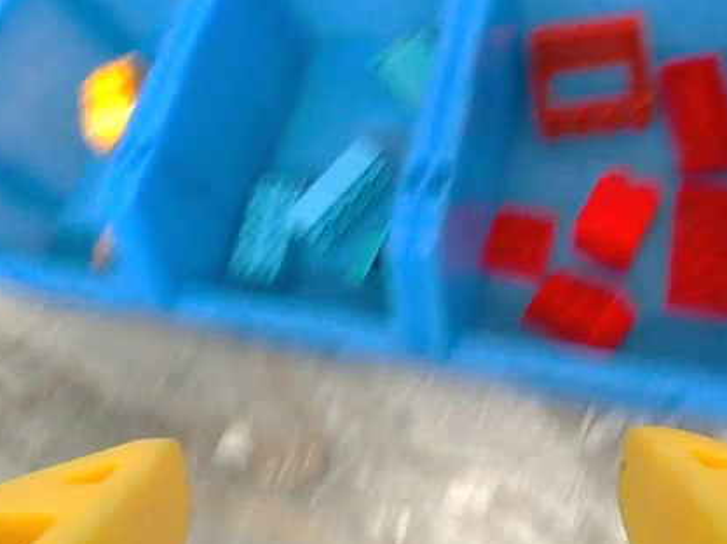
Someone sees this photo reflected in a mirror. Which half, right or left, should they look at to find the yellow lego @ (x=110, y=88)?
right
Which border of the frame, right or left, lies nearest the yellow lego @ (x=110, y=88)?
left
